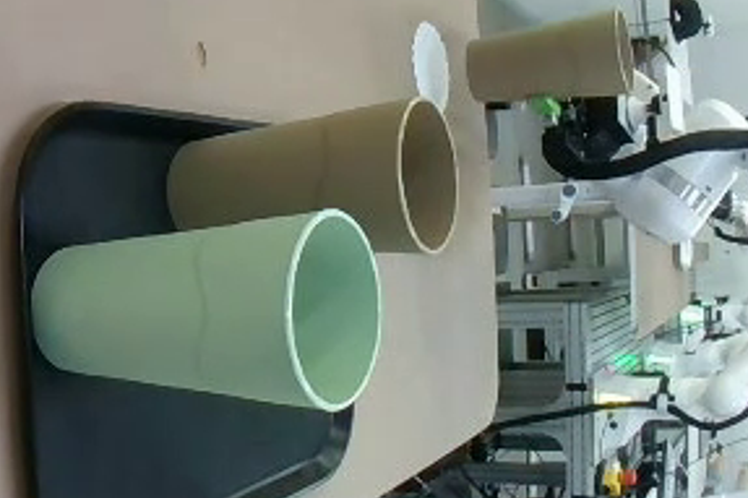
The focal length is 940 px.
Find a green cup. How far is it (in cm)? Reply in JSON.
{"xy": [207, 322], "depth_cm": 39.6}
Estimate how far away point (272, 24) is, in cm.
68.9
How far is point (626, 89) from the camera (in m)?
0.879
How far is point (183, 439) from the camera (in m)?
0.565
